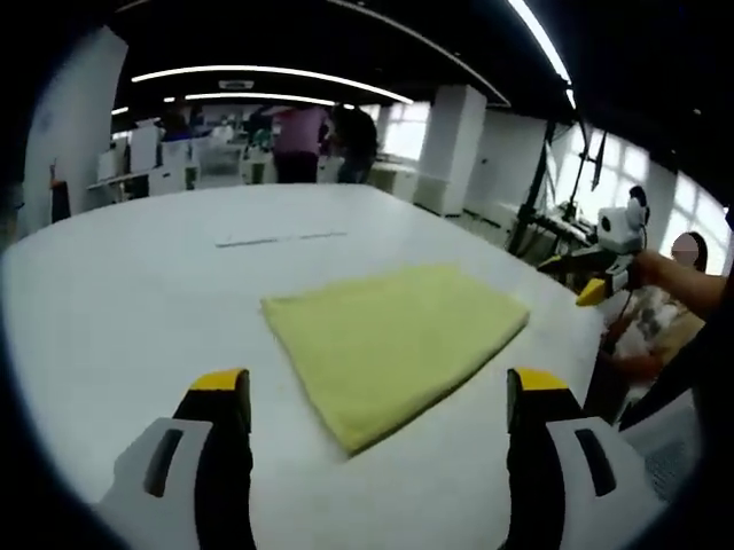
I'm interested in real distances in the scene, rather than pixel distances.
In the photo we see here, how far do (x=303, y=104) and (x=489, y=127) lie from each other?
4590mm

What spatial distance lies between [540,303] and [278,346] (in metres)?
0.494

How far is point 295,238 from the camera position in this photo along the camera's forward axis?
0.489 metres

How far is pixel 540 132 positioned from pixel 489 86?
137.3 centimetres

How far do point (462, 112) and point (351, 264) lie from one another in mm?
4536

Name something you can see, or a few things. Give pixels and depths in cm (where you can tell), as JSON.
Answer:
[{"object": "white table", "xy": [138, 309]}, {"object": "yellow cloth", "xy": [396, 344], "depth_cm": 27.4}]

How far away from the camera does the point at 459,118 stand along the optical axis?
3654 millimetres

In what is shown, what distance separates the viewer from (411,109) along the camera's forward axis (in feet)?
16.320

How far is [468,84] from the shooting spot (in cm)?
336.2

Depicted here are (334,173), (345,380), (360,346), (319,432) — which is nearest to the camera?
(319,432)

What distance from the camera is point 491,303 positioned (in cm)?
38.7

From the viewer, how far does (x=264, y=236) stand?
1.549 feet

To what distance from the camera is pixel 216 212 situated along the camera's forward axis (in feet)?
1.815

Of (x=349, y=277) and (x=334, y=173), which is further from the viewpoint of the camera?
(x=334, y=173)

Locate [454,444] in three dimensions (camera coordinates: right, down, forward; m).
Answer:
(0.069, 0.156, 0.168)

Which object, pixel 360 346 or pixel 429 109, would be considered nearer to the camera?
pixel 360 346

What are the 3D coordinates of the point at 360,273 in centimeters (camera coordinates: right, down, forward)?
(-2.8, 0.7, 41.0)

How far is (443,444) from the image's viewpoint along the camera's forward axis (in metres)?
0.168
